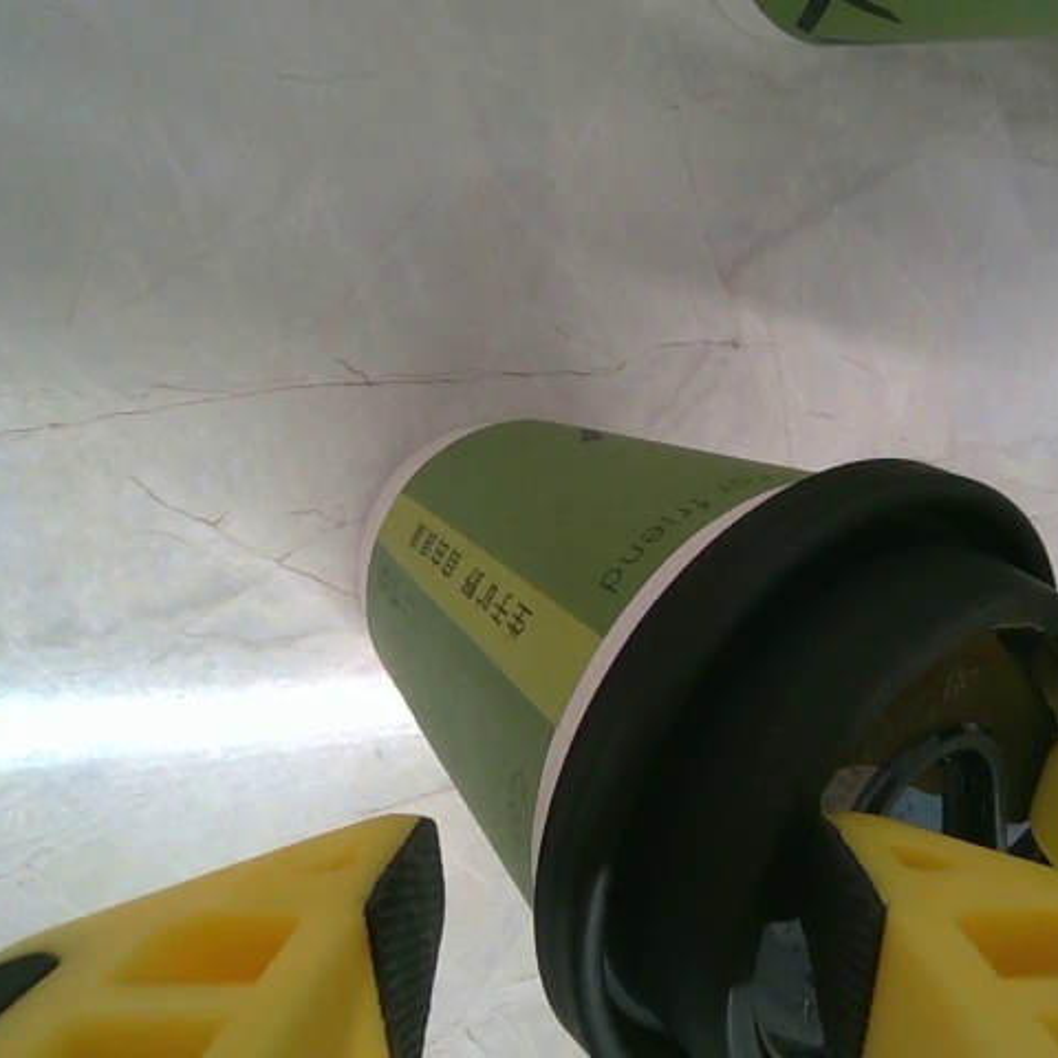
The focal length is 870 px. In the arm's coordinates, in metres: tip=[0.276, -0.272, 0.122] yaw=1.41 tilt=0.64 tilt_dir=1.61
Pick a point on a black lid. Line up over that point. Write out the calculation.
Black lid: at (805, 664)
Spot straight below the gripper: (620, 859)
Offset right in the image ≈ 0.016 m
Offset up in the image ≈ 0.023 m
Image right, in the arm's axes = (cos(yaw), sin(yaw)) = (cos(1.41), sin(1.41)) = (0.160, 0.987)
Image up, in the arm's axes = (-sin(yaw), cos(yaw)) = (-0.987, 0.160)
Move = offset right * image right + offset up * image up = 0.016 * (0.160, 0.987) + 0.023 * (-0.987, 0.160) = (-0.020, 0.019) m
Target = tip + move = (0.276, -0.272) + (-0.020, 0.019) = (0.256, -0.253) m
Length of the move = sqrt((-0.020)^2 + 0.019^2) = 0.028 m
Lined up to begin with (within 0.02 m)? 0.028 >= 0.02, so no
